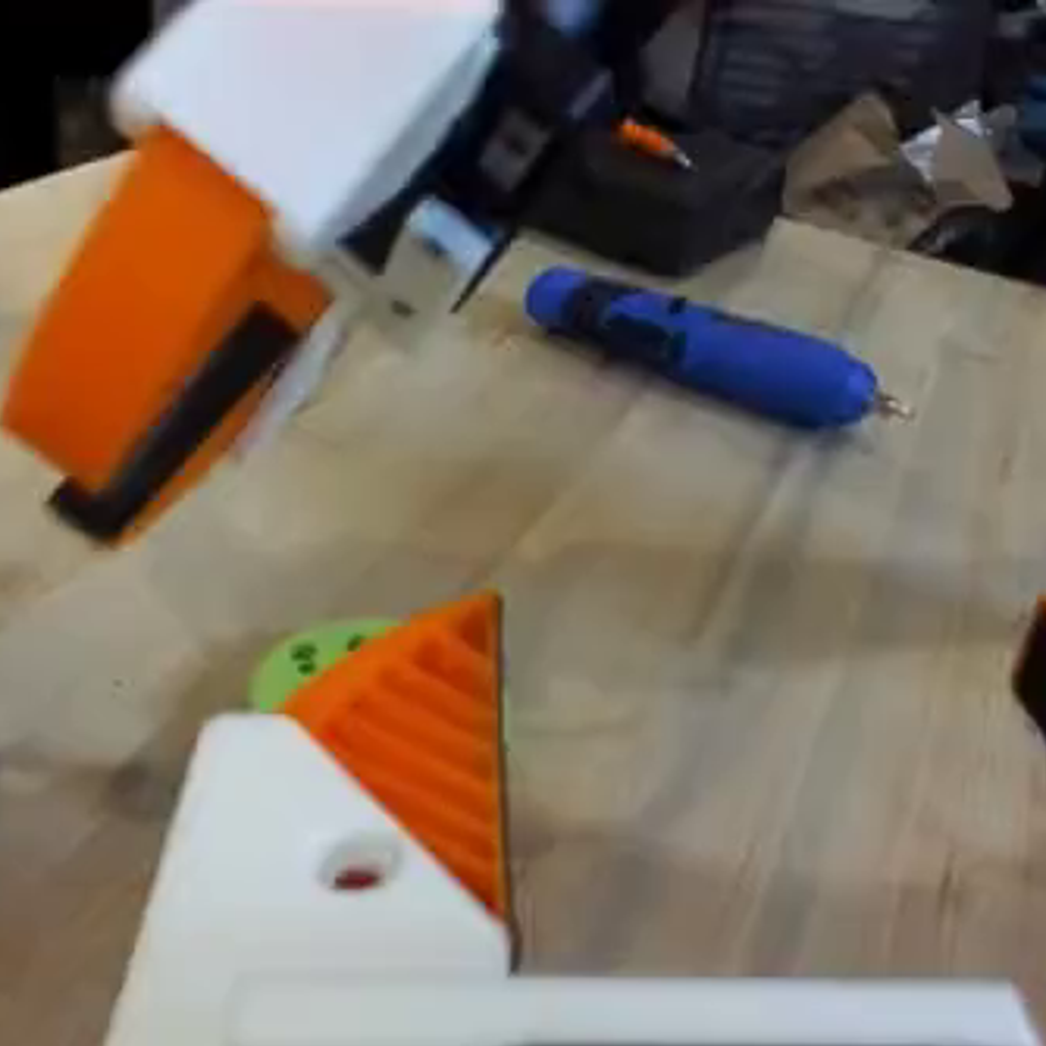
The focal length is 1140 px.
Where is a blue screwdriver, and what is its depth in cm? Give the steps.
Location: (743, 361)
Edges: (527, 289), (907, 416)
Span in pixels = √((907 - 527)² + (416 - 289)²) = 401 px
Real span ≈ 23.3 cm
Distance = focal length · real span / span in pixels = 1140 · 23.3 / 401 = 66.2 cm
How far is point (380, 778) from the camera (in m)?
0.124
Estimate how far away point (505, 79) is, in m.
0.209
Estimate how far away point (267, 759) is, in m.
0.126
